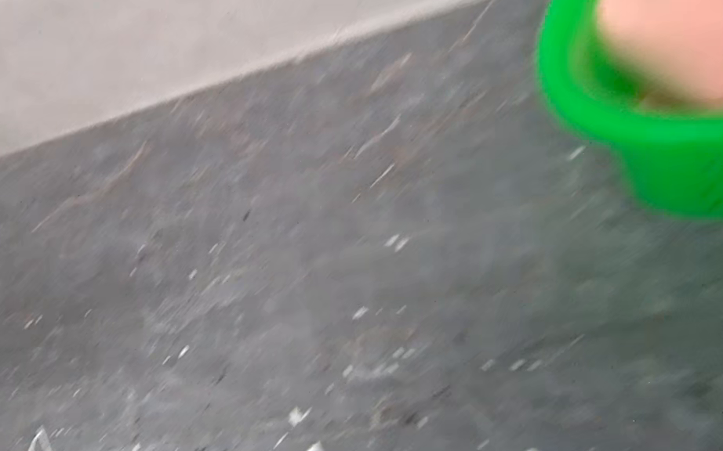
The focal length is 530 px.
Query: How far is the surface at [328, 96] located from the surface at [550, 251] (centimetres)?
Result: 23.0 cm
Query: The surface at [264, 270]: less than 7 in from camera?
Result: nope
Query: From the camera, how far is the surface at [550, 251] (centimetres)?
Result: 34.5 cm
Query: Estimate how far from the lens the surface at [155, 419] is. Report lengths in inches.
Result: 13.8 in
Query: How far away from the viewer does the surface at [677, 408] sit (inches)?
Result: 11.1 in
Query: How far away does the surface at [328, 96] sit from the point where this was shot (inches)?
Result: 19.3 in
